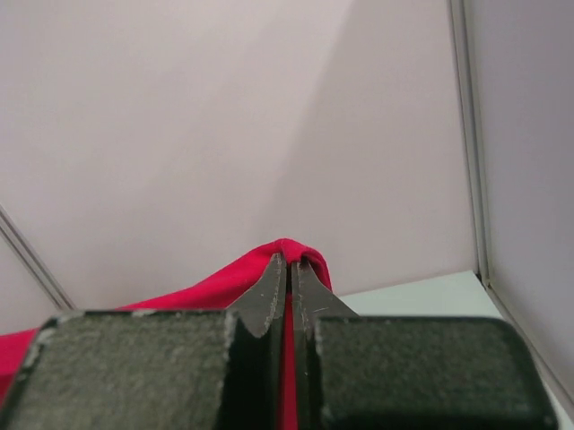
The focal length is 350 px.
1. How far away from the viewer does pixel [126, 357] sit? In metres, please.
0.034 m
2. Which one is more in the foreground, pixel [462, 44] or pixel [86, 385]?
pixel [86, 385]
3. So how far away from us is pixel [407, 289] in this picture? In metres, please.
0.949 m
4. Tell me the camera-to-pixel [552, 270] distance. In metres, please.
0.607 m
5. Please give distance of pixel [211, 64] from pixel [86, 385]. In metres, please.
0.776 m
